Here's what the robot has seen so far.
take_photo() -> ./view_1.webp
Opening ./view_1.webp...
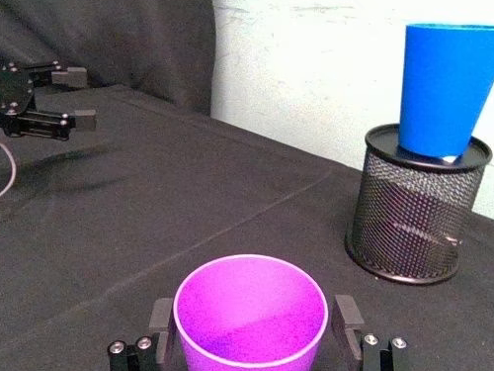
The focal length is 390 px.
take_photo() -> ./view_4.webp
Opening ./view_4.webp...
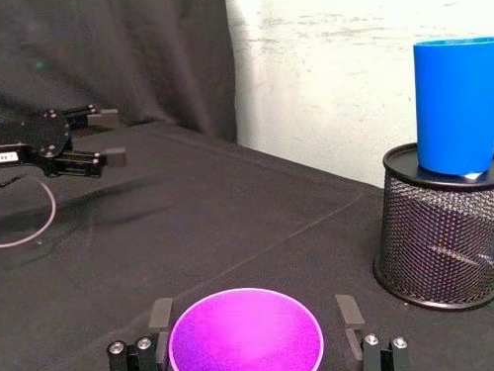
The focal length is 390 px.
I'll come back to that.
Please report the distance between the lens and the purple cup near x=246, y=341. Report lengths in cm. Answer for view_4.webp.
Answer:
17.4 cm
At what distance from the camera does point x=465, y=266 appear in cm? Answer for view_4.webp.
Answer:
26.6 cm
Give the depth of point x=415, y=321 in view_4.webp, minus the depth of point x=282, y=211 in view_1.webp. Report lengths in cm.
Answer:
-11.4 cm
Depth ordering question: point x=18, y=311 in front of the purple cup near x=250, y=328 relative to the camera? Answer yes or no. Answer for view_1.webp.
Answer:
No
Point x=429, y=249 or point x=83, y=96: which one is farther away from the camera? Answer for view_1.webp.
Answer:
Point x=83, y=96
